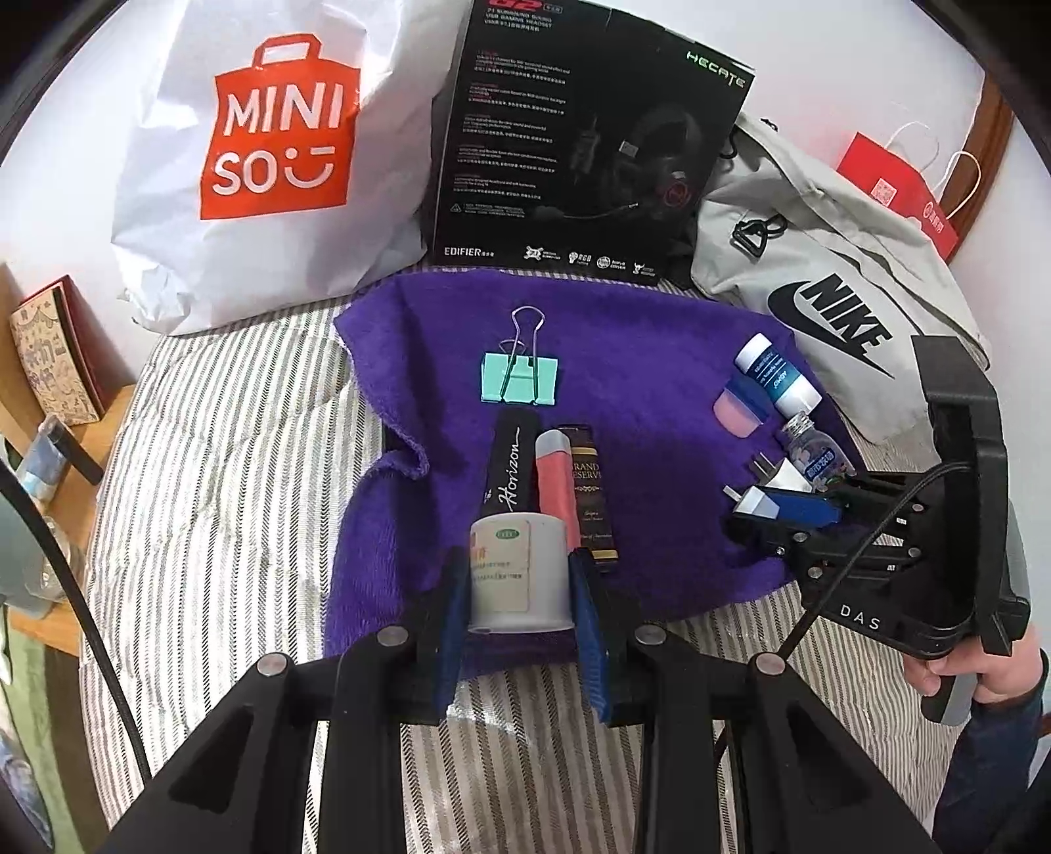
Operator: which is deeper the small white labelled jar at pixel 519,561 or the purple towel
Return JSON.
Robot: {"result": "purple towel"}
Operator: For the black headset box and the white MINISO bag at pixel 279,161, whose distance to the camera is larger? Return JSON.
Robot: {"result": "black headset box"}
Operator: How about the small white labelled jar at pixel 519,561, does it exceed 0.04 m across? Return JSON.
Robot: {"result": false}
